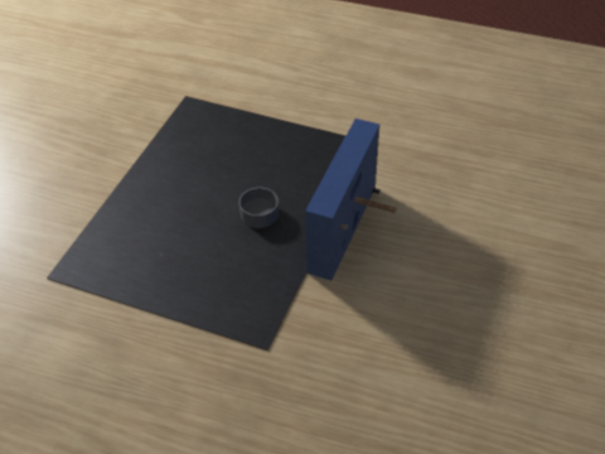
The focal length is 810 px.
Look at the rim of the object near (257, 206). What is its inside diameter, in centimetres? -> around 4.9 cm
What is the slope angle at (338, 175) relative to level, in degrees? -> around 0 degrees
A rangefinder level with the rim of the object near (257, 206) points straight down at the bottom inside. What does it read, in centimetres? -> around 1.9 cm
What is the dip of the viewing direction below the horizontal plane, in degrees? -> around 48 degrees
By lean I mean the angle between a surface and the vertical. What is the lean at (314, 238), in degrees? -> around 0 degrees
